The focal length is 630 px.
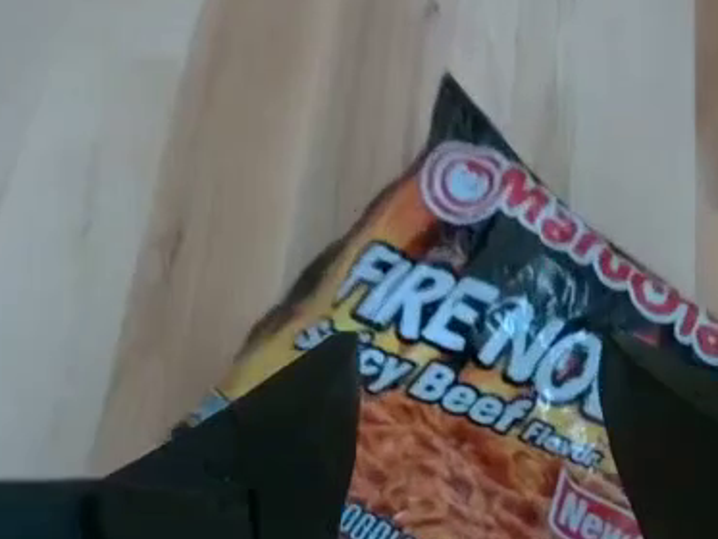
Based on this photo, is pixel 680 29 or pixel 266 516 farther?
pixel 680 29

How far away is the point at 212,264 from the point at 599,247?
0.114 m

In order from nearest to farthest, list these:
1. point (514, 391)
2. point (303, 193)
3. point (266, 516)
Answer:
point (266, 516) → point (514, 391) → point (303, 193)

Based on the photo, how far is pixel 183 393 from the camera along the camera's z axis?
0.188 meters

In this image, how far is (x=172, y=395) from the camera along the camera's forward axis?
0.616 feet

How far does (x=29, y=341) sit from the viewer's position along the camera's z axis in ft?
0.628

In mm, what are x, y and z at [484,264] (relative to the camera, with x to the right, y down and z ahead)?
(30, -1, 146)

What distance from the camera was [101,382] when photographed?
0.619ft

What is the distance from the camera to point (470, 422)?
13.9 cm

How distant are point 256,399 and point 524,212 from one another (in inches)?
3.66

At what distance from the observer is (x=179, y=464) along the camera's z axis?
64 millimetres

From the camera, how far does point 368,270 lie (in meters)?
0.152

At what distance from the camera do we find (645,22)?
0.708 ft

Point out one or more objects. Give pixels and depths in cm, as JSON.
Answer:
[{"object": "dark packet", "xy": [524, 384], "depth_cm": 13.8}]

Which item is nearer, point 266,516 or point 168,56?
point 266,516

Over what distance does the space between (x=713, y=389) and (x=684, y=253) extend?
0.445 feet

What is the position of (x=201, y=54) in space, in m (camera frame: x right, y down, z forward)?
(-0.052, -0.071, 0.212)

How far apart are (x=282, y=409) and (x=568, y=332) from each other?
8.6cm
